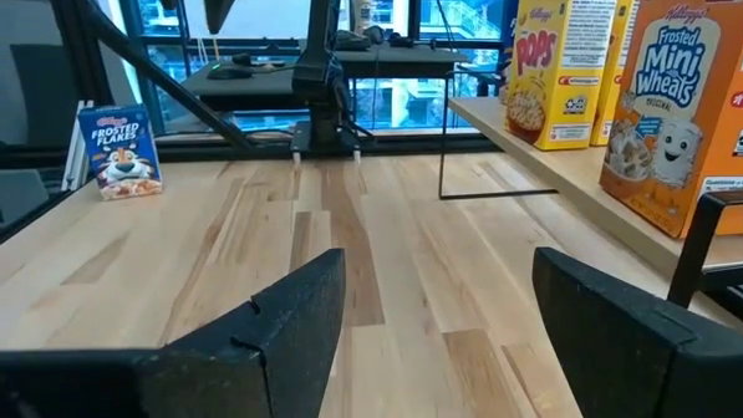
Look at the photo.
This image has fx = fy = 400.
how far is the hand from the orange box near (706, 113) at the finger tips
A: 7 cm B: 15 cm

B

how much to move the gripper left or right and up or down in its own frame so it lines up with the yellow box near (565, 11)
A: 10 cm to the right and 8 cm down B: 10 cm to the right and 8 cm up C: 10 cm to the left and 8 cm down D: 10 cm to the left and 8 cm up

B

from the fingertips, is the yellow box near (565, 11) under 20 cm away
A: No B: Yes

A

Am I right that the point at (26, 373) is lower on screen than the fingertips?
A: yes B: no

A

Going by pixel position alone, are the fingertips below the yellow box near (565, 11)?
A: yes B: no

A

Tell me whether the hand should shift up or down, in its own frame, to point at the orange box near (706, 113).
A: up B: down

A

